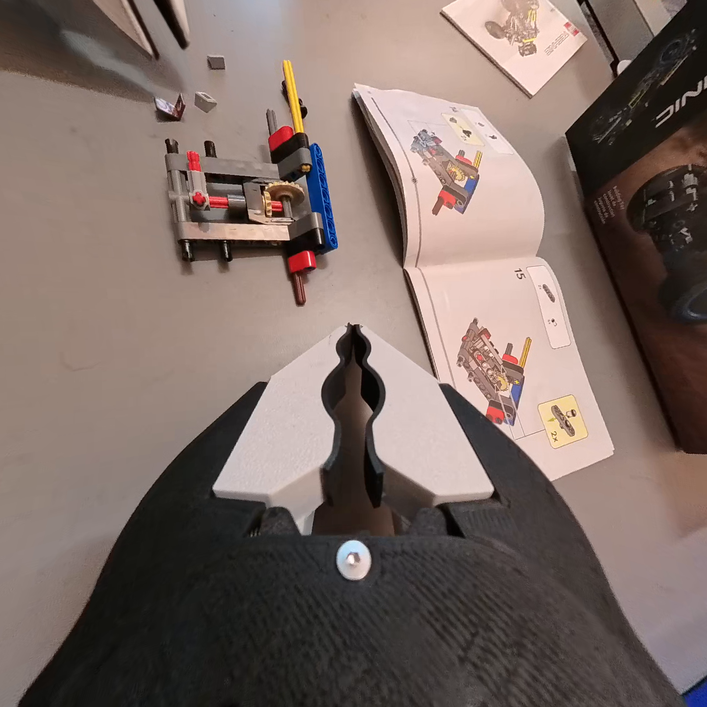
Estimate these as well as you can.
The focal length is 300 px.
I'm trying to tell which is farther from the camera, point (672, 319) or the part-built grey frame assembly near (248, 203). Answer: point (672, 319)
